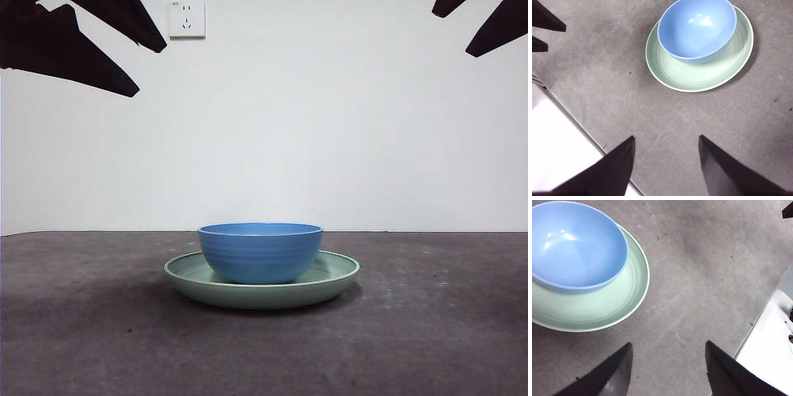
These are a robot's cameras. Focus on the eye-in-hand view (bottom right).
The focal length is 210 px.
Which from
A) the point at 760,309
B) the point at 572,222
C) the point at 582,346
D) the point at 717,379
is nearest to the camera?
the point at 717,379

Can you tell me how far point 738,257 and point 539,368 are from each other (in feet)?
1.435

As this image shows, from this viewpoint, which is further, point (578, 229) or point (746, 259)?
point (746, 259)

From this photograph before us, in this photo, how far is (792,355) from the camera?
16.61 inches

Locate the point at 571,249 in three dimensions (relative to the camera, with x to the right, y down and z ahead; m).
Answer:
(-0.129, -0.068, 0.303)

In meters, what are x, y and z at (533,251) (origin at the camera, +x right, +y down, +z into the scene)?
(-0.159, -0.057, 0.266)

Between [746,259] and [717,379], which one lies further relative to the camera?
[746,259]

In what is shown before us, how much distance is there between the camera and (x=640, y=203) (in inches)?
16.97

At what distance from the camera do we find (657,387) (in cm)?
29.2

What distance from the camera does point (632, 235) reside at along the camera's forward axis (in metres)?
0.389

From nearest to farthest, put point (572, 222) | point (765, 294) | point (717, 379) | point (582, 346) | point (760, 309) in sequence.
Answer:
point (717, 379) → point (582, 346) → point (572, 222) → point (760, 309) → point (765, 294)

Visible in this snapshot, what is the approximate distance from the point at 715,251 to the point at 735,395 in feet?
1.377

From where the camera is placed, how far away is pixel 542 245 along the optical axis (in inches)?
10.99

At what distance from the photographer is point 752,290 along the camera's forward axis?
45.7 centimetres

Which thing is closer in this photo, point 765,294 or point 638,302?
point 638,302

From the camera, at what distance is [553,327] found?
235mm

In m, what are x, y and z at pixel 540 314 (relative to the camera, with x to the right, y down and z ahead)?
(-0.145, 0.020, 0.257)

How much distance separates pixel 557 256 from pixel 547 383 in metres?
0.160

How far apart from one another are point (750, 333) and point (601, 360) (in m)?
0.278

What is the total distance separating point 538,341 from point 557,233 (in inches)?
5.70

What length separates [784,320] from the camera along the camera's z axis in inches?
18.03

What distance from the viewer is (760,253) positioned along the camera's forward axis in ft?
1.744

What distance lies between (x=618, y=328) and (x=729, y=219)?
0.414 m
